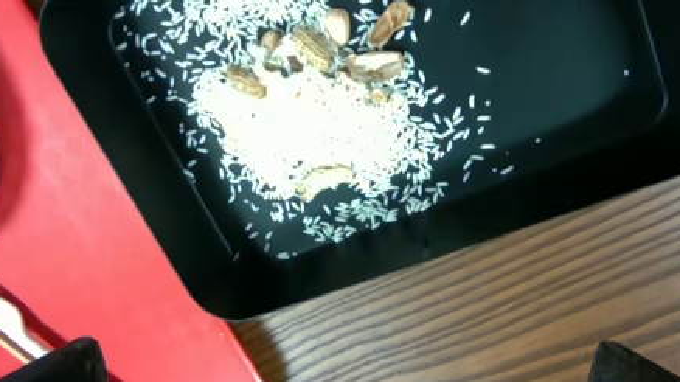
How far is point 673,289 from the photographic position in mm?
273

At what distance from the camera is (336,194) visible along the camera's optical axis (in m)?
0.28

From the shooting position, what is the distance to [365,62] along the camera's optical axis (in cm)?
24.7

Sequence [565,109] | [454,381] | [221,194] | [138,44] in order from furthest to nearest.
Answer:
[454,381], [221,194], [138,44], [565,109]

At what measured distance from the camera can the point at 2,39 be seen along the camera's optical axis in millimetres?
281

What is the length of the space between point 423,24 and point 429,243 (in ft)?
0.36

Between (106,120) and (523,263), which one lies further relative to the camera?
(523,263)

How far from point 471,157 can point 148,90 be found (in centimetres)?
18.0

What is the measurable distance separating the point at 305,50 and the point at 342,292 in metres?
0.15

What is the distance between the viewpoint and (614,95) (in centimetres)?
23.9

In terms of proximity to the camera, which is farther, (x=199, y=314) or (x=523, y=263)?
(x=199, y=314)

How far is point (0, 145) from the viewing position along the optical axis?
30.7cm

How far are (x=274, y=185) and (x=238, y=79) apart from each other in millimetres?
62

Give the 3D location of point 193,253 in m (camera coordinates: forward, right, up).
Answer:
(0.286, -0.083, -0.035)

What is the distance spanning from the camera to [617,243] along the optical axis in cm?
26.9

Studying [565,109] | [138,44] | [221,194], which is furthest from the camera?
[221,194]

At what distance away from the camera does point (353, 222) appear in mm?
287

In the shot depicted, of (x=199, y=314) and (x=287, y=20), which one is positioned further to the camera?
(x=199, y=314)

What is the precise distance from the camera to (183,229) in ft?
0.93

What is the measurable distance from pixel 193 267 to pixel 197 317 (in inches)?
2.43

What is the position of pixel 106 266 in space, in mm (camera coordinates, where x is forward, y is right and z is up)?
(327, -151, -48)

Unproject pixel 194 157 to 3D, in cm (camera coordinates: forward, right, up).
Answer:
(28.8, -8.3, 1.9)

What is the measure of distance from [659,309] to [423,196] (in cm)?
14.8
